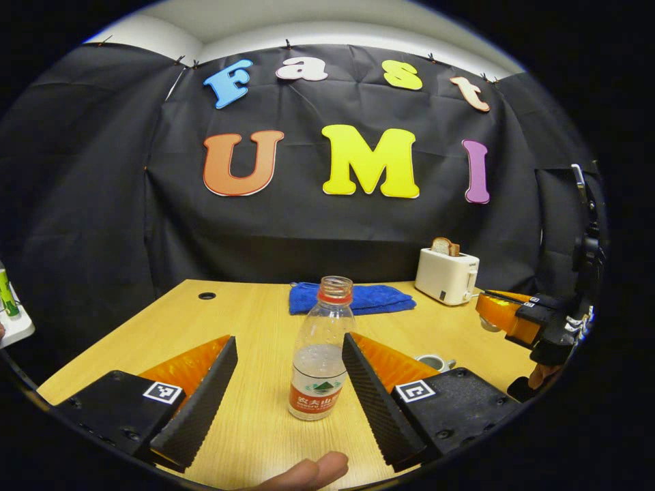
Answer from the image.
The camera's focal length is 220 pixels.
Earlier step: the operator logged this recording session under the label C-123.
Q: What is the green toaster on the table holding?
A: Bread, but the toaster is white.
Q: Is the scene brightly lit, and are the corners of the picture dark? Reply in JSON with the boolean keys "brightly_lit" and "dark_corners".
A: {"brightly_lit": true, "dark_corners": true}
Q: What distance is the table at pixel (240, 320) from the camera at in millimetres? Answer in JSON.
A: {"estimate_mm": 432}
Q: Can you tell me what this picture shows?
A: A fisheye view shows a gripper with black and orange jaws near an open plastic bottle on a light wooden table, with a blue cloth and a toaster behind it and colourful letters on a black curtain.
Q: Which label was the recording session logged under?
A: C-123
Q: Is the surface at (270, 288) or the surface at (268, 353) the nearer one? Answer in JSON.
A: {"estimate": "surface at (268, 353)"}
